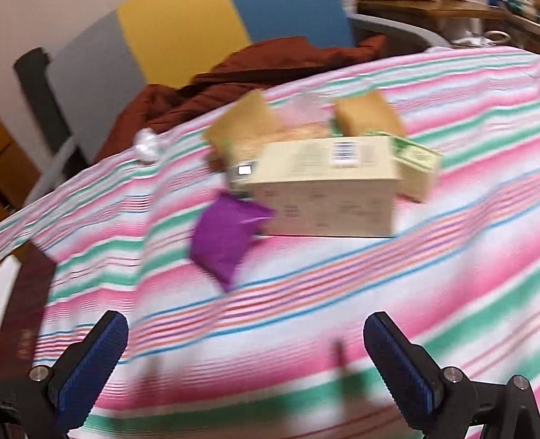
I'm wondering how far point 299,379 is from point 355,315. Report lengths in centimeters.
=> 4.8 cm
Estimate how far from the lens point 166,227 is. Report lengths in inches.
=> 10.1 in
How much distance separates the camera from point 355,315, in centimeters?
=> 15.2 cm
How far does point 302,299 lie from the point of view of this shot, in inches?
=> 6.7 in
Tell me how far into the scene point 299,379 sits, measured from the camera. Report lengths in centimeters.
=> 13.4 cm
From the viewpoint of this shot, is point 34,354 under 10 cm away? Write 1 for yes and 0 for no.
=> 0
